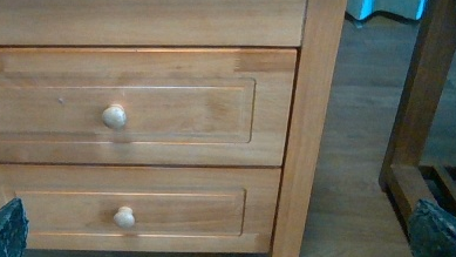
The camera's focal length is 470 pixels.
<question>What forward distance along the gripper's axis separates the fingertips from the drawer at x=195, y=106 in cm? Just the number.</question>
<answer>35.1</answer>
